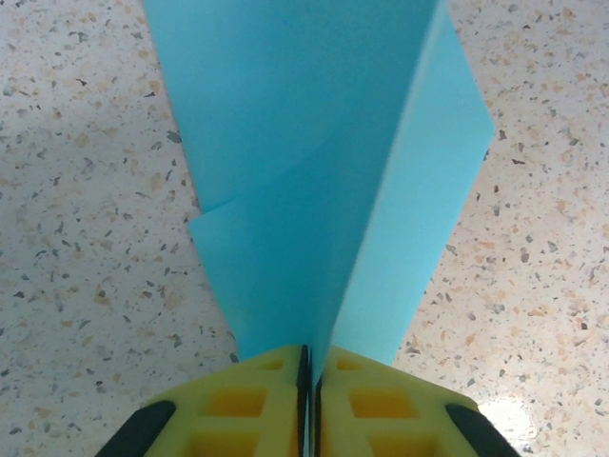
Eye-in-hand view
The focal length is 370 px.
Prompt: Give the two-axis move, ignoring depth, that centers the gripper on the paper located at (x=314, y=143).
1. 0.1 centimeters right and 4.4 centimeters up
2. 0.1 centimeters right and 4.4 centimeters down
Response: 1

Prompt: How far must the end effector move forward until its tips are level with the paper located at (x=314, y=143)?
1. 2.5 centimeters
2. 4.7 centimeters
Response: 2

